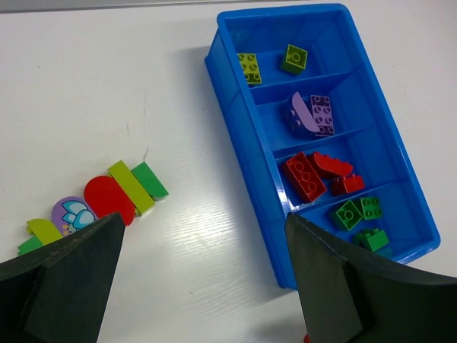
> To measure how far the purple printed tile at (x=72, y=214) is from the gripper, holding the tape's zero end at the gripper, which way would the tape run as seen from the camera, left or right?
left
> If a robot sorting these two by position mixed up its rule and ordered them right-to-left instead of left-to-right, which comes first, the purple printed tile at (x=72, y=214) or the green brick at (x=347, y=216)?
the green brick
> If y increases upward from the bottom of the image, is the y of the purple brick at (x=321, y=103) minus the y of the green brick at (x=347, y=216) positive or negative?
positive
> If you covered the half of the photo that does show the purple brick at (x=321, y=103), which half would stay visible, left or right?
left
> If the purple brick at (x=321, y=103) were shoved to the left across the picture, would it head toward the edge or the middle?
the middle
